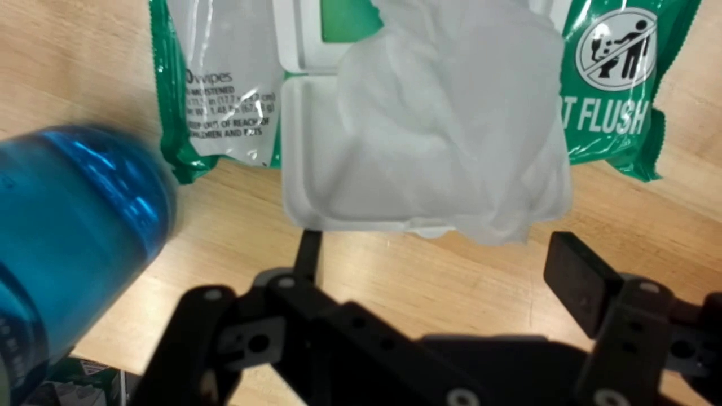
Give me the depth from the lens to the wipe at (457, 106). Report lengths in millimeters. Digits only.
141
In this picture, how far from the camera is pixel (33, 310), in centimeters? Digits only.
13.9
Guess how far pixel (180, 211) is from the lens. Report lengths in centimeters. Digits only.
24.3
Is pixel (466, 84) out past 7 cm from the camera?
yes
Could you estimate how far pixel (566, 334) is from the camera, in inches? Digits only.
11.0
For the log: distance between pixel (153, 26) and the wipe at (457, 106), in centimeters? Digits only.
12.7
